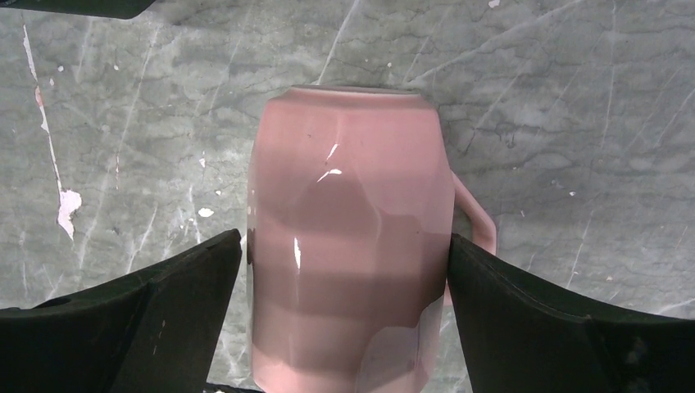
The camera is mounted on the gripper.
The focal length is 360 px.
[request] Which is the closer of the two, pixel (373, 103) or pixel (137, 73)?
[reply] Pixel (373, 103)
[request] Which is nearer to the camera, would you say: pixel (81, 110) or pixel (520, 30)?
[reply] Pixel (520, 30)
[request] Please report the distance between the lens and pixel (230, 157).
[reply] 18 cm
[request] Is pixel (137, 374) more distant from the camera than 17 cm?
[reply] No
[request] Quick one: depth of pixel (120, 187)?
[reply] 19 cm
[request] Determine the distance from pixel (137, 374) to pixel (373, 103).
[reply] 9 cm
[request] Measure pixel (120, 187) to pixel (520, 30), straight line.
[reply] 21 cm
